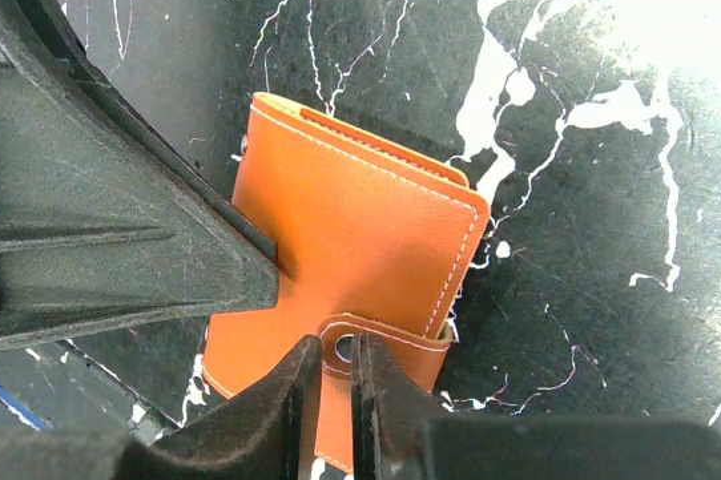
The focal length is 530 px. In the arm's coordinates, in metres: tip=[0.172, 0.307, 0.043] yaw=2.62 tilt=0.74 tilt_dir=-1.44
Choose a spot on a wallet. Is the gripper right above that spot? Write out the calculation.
Wallet: pixel (377, 225)
Going straight down, the gripper lands at: (344, 336)
Gap right in the image ~ 0.007 m
Gap up in the image ~ 0.033 m
Image right, in the arm's axes = (cos(yaw), sin(yaw)) = (cos(2.62), sin(2.62)) = (-0.867, 0.498)
Image up, in the arm's axes = (-sin(yaw), cos(yaw)) = (-0.498, -0.867)
Move = gap right * image right + gap up * image up = 0.007 * (-0.867, 0.498) + 0.033 * (-0.498, -0.867) = (-0.023, -0.025) m
New position = tip + move = (0.172, 0.307) + (-0.023, -0.025) = (0.149, 0.282) m
Distance to move = sqrt((-0.023)**2 + (-0.025)**2) = 0.034 m
Lined up (within 0.02 m)? 0.034 >= 0.02, so no
